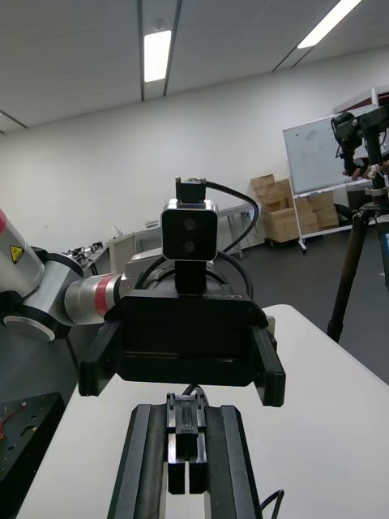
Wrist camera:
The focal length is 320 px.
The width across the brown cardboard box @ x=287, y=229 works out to 11.9 inches.
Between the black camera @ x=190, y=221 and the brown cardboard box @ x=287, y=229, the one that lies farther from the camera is the brown cardboard box.
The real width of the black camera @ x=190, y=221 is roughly 1.6 inches.
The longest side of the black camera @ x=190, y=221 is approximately 2.3 inches.
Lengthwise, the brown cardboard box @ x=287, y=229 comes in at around 19.1 inches.
